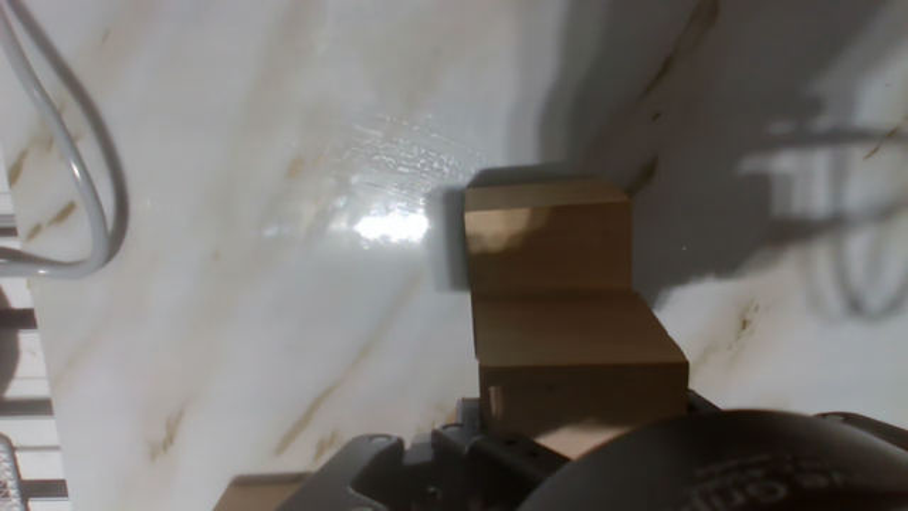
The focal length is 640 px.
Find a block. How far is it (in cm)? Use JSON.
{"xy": [546, 229], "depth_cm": 23.0}
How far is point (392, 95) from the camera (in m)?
0.278
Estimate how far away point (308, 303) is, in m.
0.300
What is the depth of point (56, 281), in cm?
29.9
